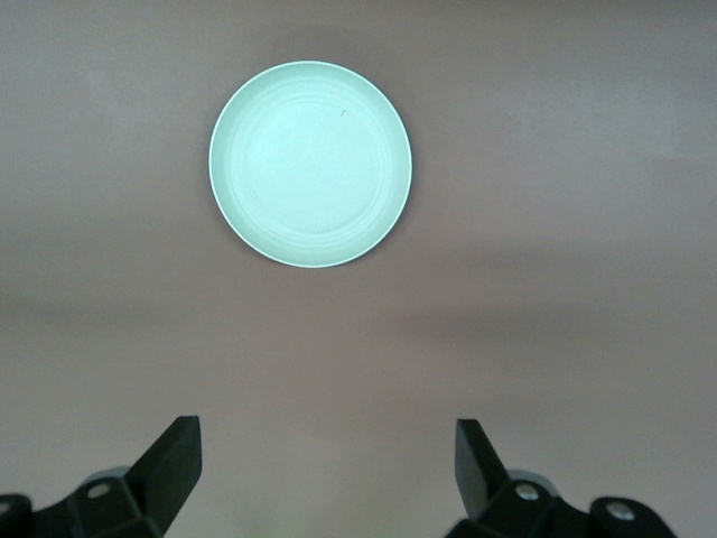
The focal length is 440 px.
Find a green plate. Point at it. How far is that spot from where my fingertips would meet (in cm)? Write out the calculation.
Where the fingertips would meet: pixel (332, 428), depth ≈ 16.4 cm
Green plate: pixel (310, 163), depth ≈ 50.4 cm
Ahead = object depth - fingertip depth = 50.4 - 16.4 = 34.0 cm
Right of the fingertips ≈ -4.8 cm
Down from the fingertips ≈ -18.5 cm
Total distance = sqrt(ahead^2 + right^2 + down^2) = sqrt(34.0^2 + (-4.8)^2 + (-18.5)^2) = 39.0 cm
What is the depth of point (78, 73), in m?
0.471
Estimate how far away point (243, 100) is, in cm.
47.0
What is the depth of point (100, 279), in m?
0.529
